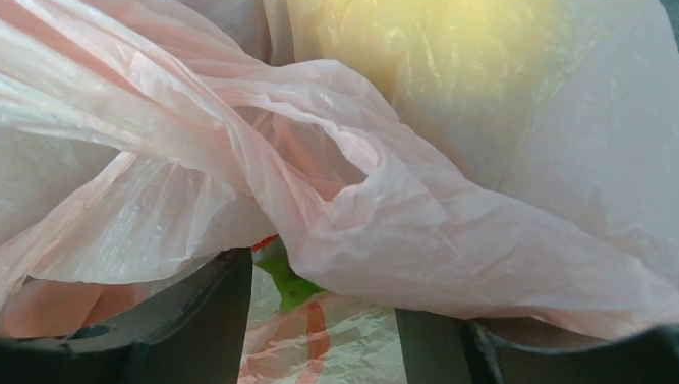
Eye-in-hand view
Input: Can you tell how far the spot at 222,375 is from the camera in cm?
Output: 10.7
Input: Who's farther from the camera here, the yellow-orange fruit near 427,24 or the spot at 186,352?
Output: yellow-orange fruit near 427,24
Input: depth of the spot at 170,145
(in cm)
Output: 11.5
